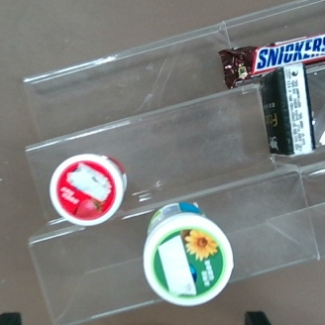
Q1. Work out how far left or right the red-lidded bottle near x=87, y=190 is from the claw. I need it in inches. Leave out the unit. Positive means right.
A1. -1.8

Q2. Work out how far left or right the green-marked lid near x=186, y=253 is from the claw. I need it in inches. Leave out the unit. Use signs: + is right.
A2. 1.0

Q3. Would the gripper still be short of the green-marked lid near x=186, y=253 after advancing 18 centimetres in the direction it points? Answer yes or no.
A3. no

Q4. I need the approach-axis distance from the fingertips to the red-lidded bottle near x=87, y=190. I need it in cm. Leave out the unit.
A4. 13.7

